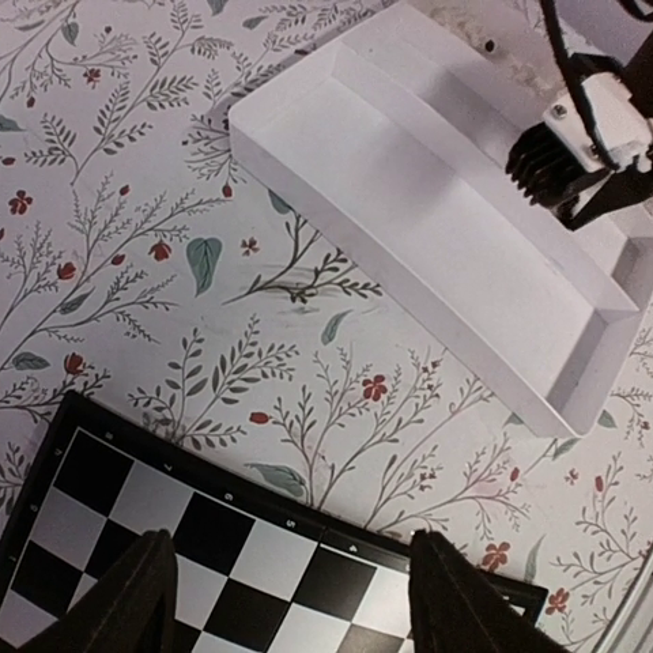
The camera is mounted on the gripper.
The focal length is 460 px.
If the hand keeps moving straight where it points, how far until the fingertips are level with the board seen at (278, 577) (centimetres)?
6.2 cm
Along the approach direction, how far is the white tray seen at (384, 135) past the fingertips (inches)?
9.6 in
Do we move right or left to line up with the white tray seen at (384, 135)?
right
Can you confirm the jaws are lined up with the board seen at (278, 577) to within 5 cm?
no
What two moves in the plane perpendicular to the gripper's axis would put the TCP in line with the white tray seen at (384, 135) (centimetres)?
5.9 cm to the right; 7.4 cm up
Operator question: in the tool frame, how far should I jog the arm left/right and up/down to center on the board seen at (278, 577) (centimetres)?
0.7 cm to the left; 10.6 cm down
